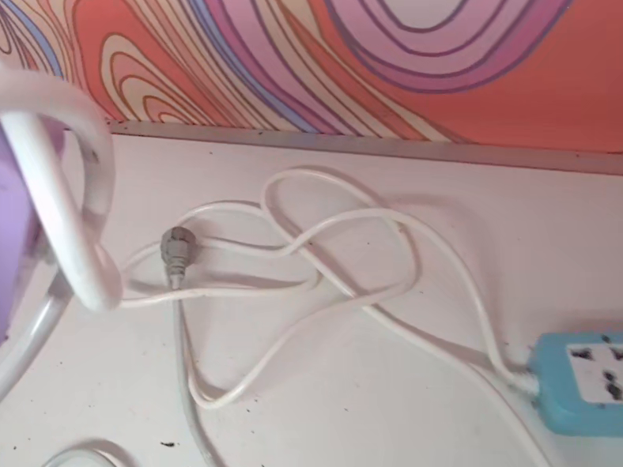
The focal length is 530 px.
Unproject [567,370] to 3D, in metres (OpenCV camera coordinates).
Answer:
(0.144, 0.077, 0.400)

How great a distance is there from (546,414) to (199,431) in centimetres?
22.3

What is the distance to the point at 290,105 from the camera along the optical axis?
1.892 feet

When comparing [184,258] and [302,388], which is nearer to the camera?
[302,388]

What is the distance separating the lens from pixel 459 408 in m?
0.42

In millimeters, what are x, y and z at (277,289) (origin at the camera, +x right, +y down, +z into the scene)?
(-33, 45, 469)

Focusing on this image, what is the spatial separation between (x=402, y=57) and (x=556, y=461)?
0.30 metres

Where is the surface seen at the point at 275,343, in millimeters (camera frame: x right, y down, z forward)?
(-32, 82, 443)

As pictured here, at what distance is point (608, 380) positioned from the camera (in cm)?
39.6

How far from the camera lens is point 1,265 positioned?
0.09 metres

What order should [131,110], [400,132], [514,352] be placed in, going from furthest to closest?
1. [131,110]
2. [400,132]
3. [514,352]

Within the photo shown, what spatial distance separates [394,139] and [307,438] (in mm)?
291

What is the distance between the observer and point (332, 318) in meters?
0.46

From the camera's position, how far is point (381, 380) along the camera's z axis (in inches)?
16.87

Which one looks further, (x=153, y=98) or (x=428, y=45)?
(x=153, y=98)

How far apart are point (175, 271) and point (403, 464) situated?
22.8 cm

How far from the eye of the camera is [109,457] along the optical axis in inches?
15.74

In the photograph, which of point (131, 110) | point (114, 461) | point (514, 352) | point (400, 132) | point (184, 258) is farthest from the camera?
point (131, 110)

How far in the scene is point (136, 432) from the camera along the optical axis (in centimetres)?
40.9

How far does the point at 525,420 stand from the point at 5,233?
1.278 ft

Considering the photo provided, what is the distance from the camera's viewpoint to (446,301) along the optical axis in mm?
461

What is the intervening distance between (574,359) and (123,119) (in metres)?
0.50

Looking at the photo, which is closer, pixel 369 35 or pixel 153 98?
pixel 369 35
